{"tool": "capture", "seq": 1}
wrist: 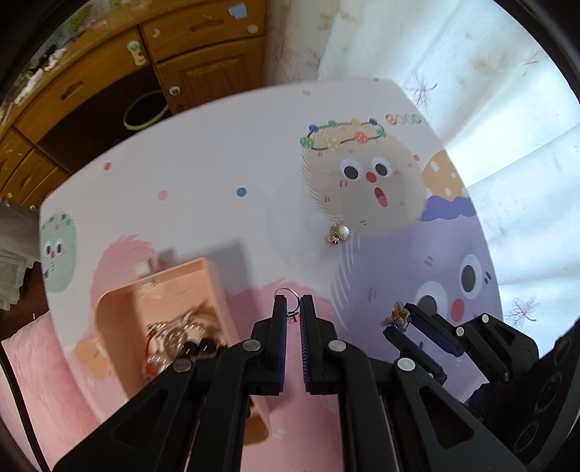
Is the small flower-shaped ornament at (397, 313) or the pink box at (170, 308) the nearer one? The small flower-shaped ornament.
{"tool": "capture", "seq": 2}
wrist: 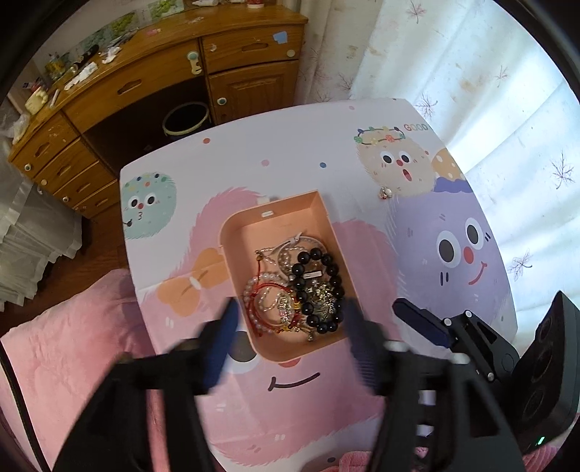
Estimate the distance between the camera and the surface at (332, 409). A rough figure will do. About 24 centimeters.
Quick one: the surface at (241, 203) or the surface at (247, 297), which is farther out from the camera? The surface at (241, 203).
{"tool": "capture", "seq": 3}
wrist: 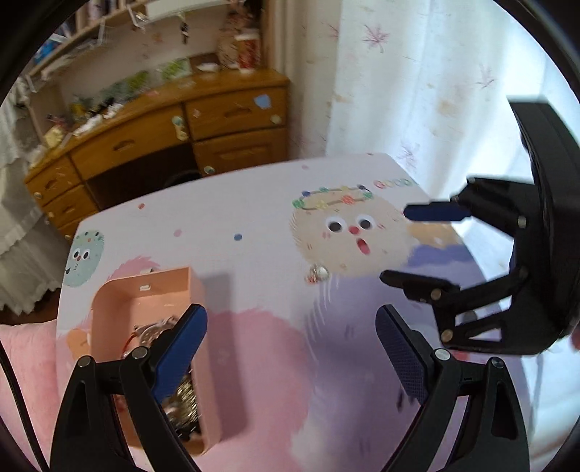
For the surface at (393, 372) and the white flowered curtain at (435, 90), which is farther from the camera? The white flowered curtain at (435, 90).
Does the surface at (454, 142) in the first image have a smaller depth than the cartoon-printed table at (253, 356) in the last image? No.
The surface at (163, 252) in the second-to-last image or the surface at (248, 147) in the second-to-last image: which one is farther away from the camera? The surface at (248, 147) in the second-to-last image.
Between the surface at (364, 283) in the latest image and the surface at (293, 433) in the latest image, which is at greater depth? The surface at (364, 283) in the latest image.
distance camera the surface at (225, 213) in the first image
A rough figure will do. About 22 centimeters.
